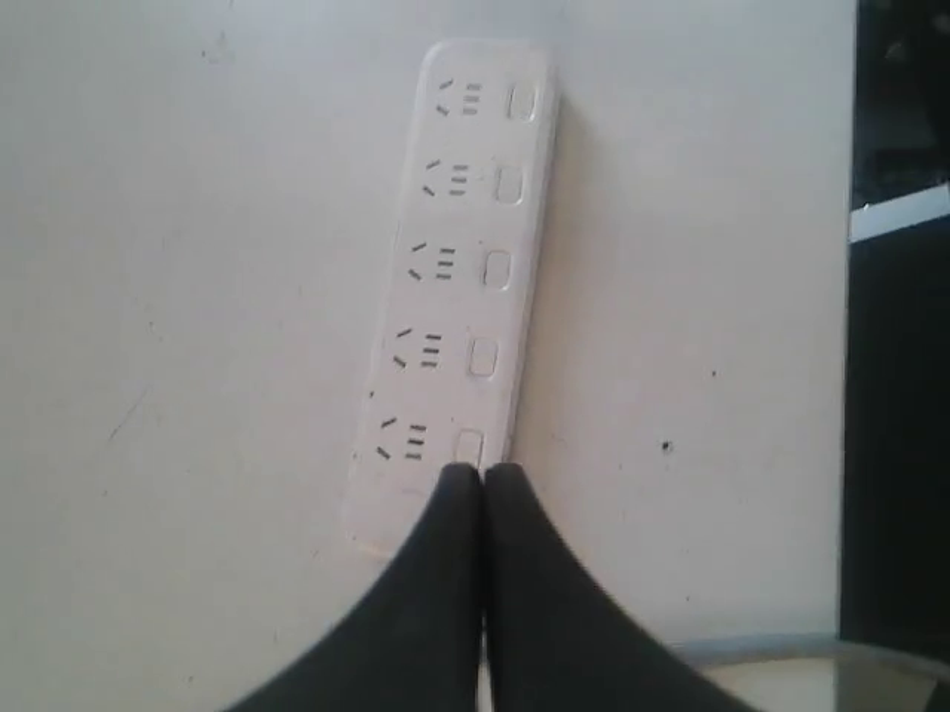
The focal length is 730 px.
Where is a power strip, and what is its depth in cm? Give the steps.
Location: (450, 341)
Edges: (389, 287), (529, 312)
Span in the image = √((529 − 389)² + (312 − 287)²) = 142 px
Actual span ≈ 7.0 cm
Distance = focal length × actual span ÷ span in the image = 730 × 7.0 ÷ 142 = 36.0 cm
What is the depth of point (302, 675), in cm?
6.4
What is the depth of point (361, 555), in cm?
35.4
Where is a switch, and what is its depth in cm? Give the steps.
Location: (499, 260)
Edges: (497, 251), (497, 288)
Span in the image = 288 − 251 = 37 px
Actual span ≈ 1.8 cm
Distance = focal length × actual span ÷ span in the image = 730 × 1.8 ÷ 37 = 35.5 cm
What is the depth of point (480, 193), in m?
0.363
